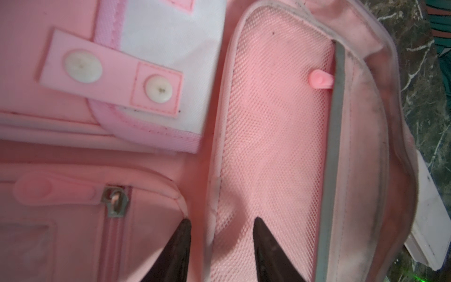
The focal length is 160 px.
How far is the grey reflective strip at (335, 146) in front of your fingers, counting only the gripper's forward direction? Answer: 5.2 centimeters
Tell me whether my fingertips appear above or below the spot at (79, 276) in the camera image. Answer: Above
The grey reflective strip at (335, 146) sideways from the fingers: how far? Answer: 9.7 centimeters right
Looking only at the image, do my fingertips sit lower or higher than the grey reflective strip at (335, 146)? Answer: Lower
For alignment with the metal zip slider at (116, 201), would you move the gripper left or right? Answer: Left
